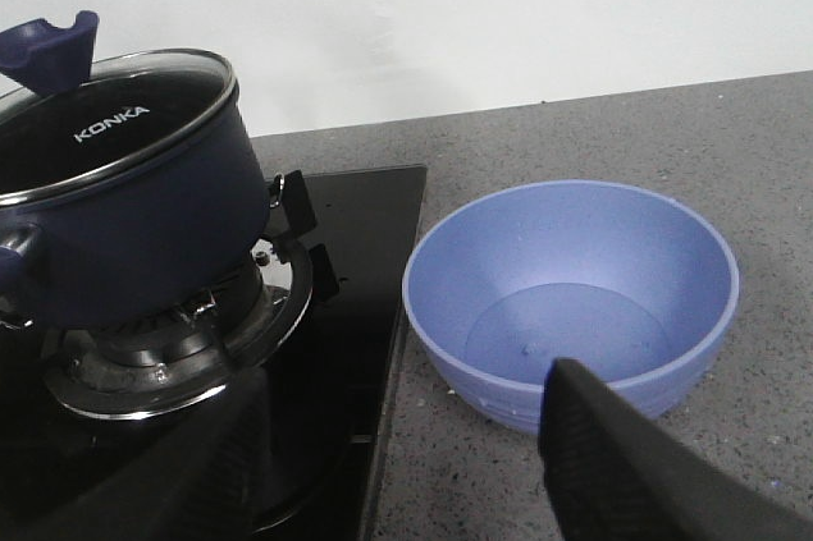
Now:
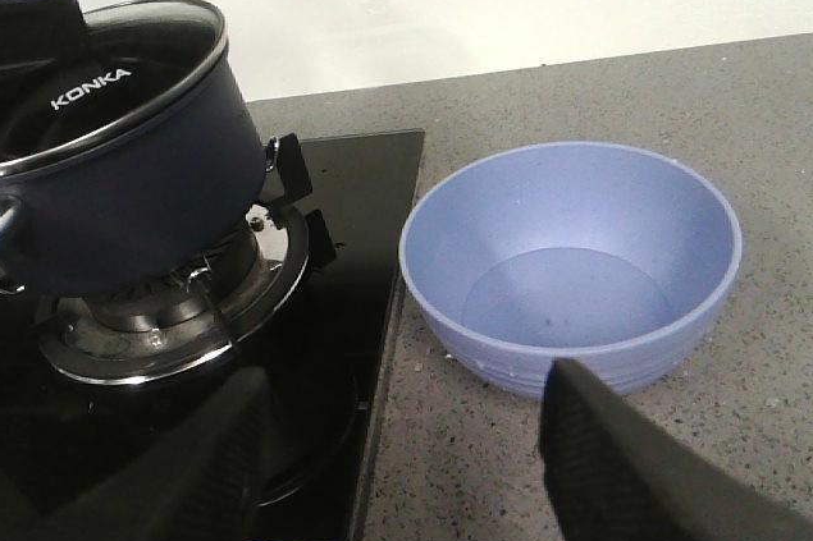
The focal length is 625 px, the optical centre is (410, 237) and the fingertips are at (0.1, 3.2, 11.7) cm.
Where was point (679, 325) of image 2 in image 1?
[679, 362]
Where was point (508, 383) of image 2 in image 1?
[510, 420]
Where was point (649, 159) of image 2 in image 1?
[646, 197]
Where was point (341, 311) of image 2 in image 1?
[344, 346]
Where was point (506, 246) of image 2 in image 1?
[508, 281]
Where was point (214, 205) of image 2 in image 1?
[221, 237]
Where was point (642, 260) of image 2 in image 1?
[642, 296]
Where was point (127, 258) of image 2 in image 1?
[135, 293]
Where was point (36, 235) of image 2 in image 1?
[52, 264]
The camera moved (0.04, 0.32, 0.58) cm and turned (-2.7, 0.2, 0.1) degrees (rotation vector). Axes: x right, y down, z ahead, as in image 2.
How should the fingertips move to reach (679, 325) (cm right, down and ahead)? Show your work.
Match in image 1: (679, 362)
Lens distortion: small
Corrected for the turn = (679, 362) rotated by (2.7, -0.2, -0.1) degrees = (674, 331)
Shift in y = 331 − 325 = 6 px, too small to triangulate
Estimated depth ≈ 23.2 cm
Right of the camera = (x − centre x) × depth ÷ focal length = (679 − 410) × 23.2 ÷ 625 = 10.0 cm
Down from the camera = (y − centre y) × depth ÷ focal length = (325 − 237) × 23.2 ÷ 625 = 3.3 cm
Offset = (right, down, depth) − fingertips = (10.0, 3.3, 23.2) − (0.1, 3.2, 11.7) = (9.9, 0.1, 11.5) cm
Would the fingertips close on that exact spot? no
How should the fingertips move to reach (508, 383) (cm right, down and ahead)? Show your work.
Match in image 1: (510, 420)
Lens distortion: small
Corrected for the turn = (510, 420) rotated by (2.7, -0.2, -0.1) degrees = (507, 388)
Shift in y = 388 − 383 = 5 px, too small to triangulate
Estimated depth ≈ 26.5 cm
Right of the camera = (x − centre x) × depth ÷ focal length = (508 − 410) × 26.5 ÷ 625 = 4.2 cm
Down from the camera = (y − centre y) × depth ÷ focal length = (383 − 237) × 26.5 ÷ 625 = 6.2 cm
Offset = (right, down, depth) − fingertips = (4.2, 6.2, 26.5) − (0.1, 3.2, 11.7) = (4.1, 3.0, 14.8) cm
Would the fingertips close on that exact spot? no
